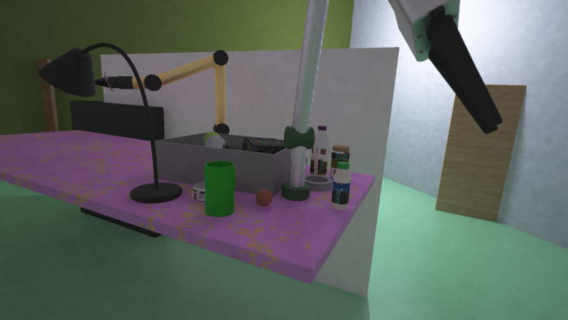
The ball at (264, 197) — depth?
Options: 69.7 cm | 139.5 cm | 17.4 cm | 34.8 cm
69.7 cm
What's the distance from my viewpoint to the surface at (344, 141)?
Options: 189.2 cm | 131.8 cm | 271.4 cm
131.8 cm
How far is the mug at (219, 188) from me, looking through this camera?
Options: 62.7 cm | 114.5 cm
62.7 cm
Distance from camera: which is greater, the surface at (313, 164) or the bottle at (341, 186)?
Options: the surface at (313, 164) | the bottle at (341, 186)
the surface at (313, 164)
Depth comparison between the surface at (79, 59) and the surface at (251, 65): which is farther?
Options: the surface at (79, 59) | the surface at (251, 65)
the surface at (251, 65)
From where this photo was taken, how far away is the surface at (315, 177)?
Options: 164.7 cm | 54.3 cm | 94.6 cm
94.6 cm
